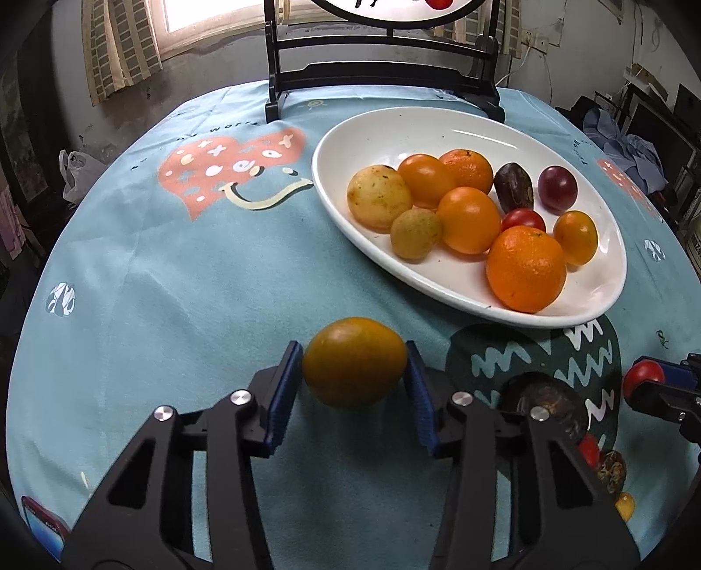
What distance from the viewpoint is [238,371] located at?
116 millimetres

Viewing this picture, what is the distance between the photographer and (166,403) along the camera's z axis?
4.02 inches

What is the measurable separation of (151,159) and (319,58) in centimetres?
82.6

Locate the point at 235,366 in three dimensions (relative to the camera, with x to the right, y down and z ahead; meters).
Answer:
(-0.056, 0.043, 0.117)

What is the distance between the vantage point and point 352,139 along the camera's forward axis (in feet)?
0.679

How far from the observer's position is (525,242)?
0.109m

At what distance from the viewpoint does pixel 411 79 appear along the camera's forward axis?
1.081ft

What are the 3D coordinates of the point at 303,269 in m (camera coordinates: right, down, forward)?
(-0.026, -0.005, 0.150)

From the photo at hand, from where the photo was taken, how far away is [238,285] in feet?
0.472

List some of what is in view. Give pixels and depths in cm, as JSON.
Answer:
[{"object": "dark purple fruit", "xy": [556, 183], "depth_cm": 16.3}, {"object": "yellow-orange fruit", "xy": [353, 362], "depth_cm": 9.2}, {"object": "brown wrinkled fruit", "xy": [513, 187], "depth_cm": 15.1}]

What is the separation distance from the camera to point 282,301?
0.138 metres

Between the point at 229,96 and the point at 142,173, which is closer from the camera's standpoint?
the point at 142,173

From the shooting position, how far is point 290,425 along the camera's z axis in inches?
4.09

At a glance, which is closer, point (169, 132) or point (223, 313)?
point (223, 313)

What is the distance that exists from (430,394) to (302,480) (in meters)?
0.067

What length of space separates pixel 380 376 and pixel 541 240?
10.0cm

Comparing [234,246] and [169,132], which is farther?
[169,132]

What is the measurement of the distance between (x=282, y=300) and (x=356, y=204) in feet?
0.217
